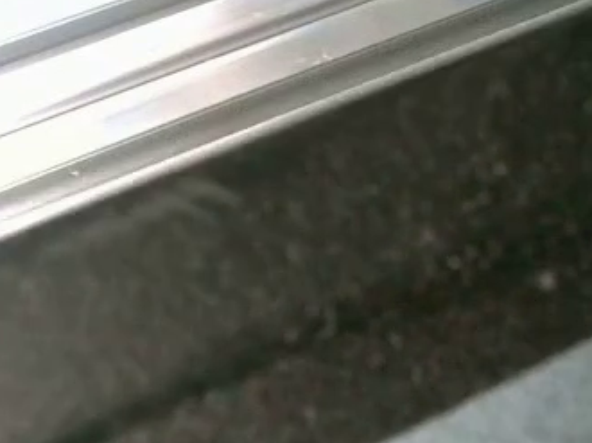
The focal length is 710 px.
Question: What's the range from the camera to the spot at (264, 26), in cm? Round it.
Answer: 21 centimeters

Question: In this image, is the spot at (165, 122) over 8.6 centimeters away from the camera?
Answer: yep

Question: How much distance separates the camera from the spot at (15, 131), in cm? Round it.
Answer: 20 centimeters

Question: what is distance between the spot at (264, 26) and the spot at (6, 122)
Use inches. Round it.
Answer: 3 inches

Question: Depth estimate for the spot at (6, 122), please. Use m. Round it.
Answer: 0.21 meters

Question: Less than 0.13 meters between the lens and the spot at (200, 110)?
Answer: nope

